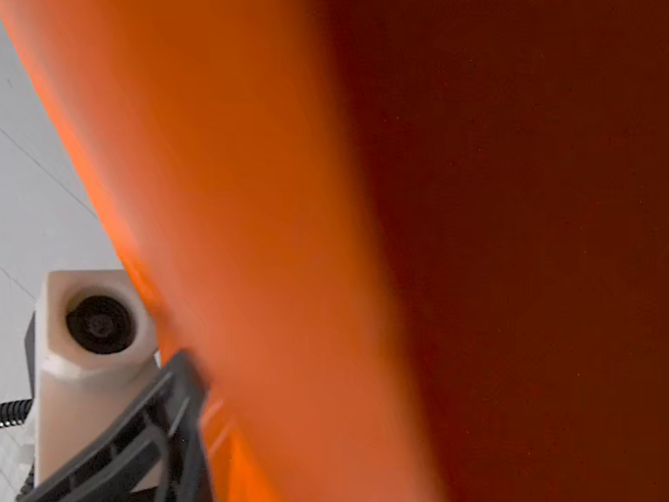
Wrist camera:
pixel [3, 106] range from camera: 23 inches
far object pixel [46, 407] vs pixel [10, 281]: pixel [10, 281]
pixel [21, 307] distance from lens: 22 inches
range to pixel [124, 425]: 4 inches
